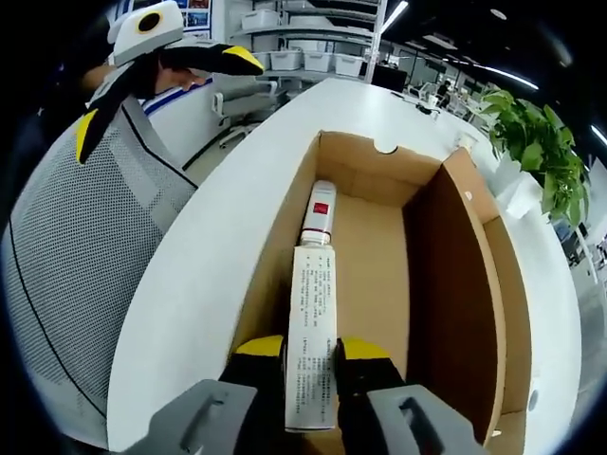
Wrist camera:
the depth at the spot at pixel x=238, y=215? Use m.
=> ~0.229 metres
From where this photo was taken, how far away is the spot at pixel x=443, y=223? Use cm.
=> ~17.6 centimetres
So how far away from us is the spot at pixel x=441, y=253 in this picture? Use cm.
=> ~16.9 centimetres
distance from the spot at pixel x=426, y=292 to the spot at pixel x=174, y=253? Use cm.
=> ~27.8 centimetres
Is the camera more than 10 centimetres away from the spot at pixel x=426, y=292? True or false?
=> true
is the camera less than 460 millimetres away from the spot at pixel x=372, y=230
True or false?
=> true
